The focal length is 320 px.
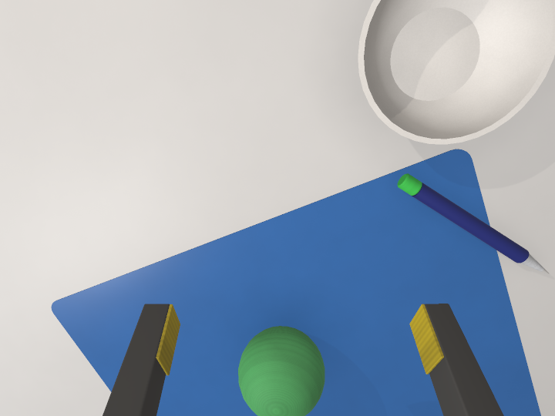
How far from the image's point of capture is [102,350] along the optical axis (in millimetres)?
295

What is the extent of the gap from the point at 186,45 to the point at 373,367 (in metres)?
0.28

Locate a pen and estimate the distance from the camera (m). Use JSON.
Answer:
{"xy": [467, 221], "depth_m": 0.209}

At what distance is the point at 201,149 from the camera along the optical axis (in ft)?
0.73

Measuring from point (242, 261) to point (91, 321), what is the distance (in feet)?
0.51

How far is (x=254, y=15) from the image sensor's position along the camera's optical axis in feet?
0.63

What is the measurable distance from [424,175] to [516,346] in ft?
0.52

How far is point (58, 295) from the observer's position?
28.0cm

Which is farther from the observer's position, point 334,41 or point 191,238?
point 191,238

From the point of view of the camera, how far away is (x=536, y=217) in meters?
0.21

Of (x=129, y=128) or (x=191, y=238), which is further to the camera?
(x=191, y=238)

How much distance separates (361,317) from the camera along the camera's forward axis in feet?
0.83

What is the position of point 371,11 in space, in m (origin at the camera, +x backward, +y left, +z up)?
(-0.158, -0.047, 0.097)

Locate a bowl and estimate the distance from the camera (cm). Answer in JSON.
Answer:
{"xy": [453, 64], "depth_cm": 18.7}

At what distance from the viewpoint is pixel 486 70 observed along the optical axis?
18.3cm

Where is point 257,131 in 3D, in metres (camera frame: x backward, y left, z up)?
(-0.216, 0.013, 0.052)

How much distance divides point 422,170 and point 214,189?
14.4 cm

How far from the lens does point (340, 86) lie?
0.20 m

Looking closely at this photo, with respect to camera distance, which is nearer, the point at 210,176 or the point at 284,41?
the point at 284,41

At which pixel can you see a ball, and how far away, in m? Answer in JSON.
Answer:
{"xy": [281, 373], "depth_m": 0.210}
